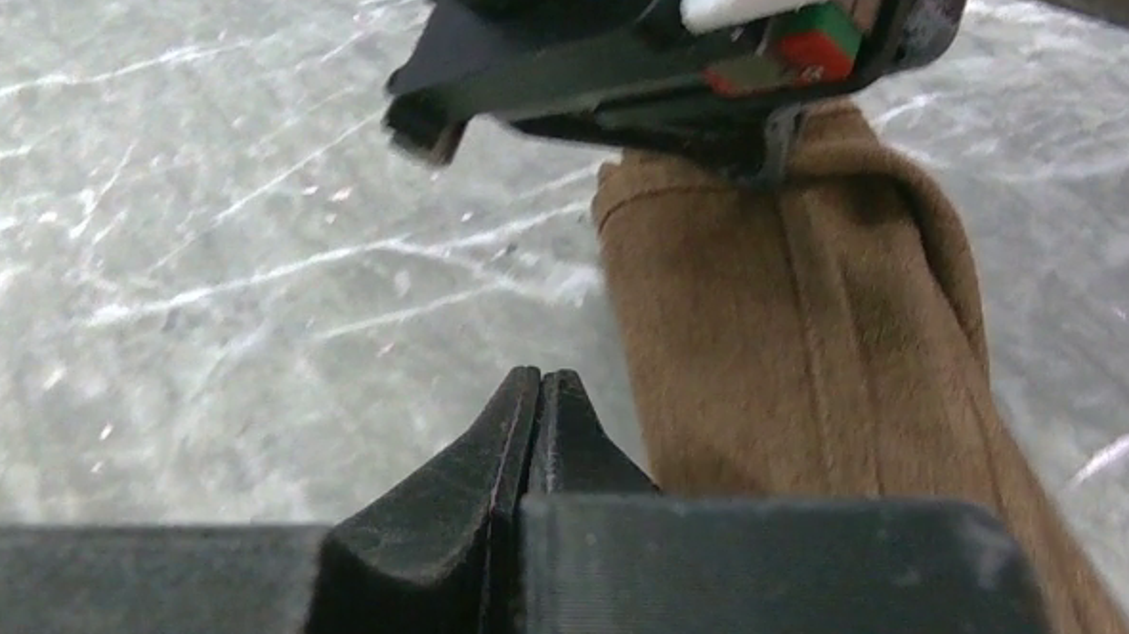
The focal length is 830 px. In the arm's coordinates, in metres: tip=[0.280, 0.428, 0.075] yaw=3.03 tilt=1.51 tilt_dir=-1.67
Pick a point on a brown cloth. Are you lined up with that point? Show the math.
Brown cloth: at (797, 289)
Spot straight below the gripper: (615, 516)
Offset right in the image ≈ 0.050 m
Offset up in the image ≈ 0.042 m
Image right, in the arm's axes = (cos(yaw), sin(yaw)) = (cos(3.03), sin(3.03)) = (-0.994, 0.111)
Image up, in the arm's axes = (-sin(yaw), cos(yaw)) = (-0.111, -0.994)
Move = offset right × image right + offset up × image up = 0.050 × (-0.994, 0.111) + 0.042 × (-0.111, -0.994) = (-0.054, -0.036) m
Target = tip + move = (0.280, 0.428) + (-0.054, -0.036) = (0.226, 0.392) m
Length of the move = √((-0.054)² + (-0.036)²) = 0.065 m
Lined up (within 0.02 m)? 0.065 ≥ 0.02, so no
